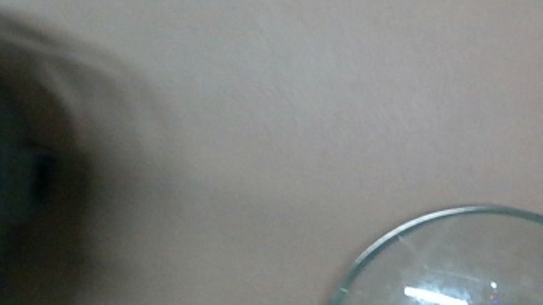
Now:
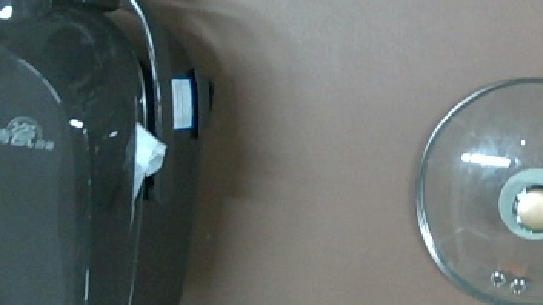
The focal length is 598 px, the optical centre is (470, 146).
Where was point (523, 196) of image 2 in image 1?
out of view
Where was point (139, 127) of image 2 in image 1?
out of view
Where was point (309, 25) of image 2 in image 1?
[200, 93]
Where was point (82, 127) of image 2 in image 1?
out of view
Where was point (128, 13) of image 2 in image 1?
out of view
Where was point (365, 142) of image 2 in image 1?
[253, 267]
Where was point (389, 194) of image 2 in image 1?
out of view
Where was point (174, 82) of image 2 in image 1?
out of view
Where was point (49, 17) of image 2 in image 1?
out of view
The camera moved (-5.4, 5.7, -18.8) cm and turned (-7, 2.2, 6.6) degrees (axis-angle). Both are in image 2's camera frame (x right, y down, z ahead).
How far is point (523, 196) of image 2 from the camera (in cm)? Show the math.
Match in image 1: out of view, so can't triangulate
Estimated depth: about 55.7 cm
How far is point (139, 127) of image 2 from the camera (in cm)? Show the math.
Match in image 1: out of view, so can't triangulate
Estimated depth: about 46.1 cm
